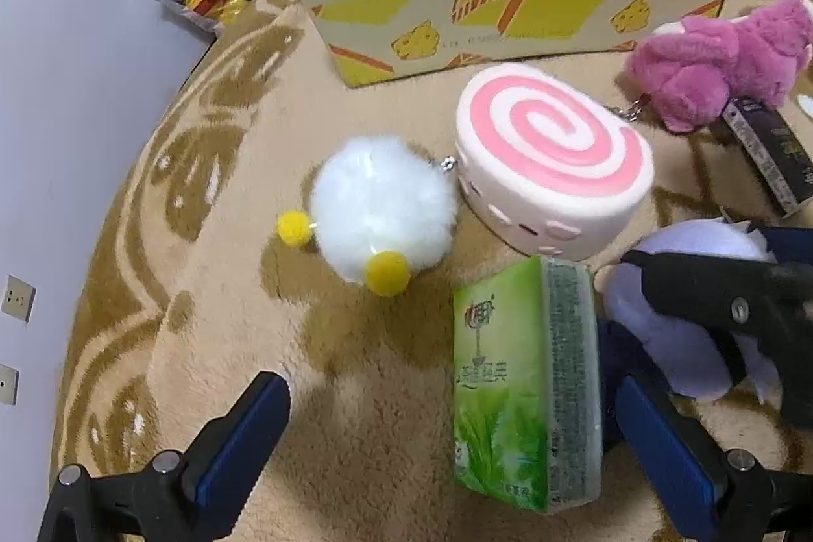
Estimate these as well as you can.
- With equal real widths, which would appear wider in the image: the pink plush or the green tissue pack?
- the green tissue pack
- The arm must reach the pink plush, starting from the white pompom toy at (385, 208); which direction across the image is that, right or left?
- right
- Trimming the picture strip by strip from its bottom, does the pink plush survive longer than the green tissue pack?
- yes
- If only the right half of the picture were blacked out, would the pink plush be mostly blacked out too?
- yes
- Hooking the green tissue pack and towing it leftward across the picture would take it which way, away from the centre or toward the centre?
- toward the centre
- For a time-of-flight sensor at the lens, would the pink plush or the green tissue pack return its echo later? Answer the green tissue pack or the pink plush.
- the pink plush
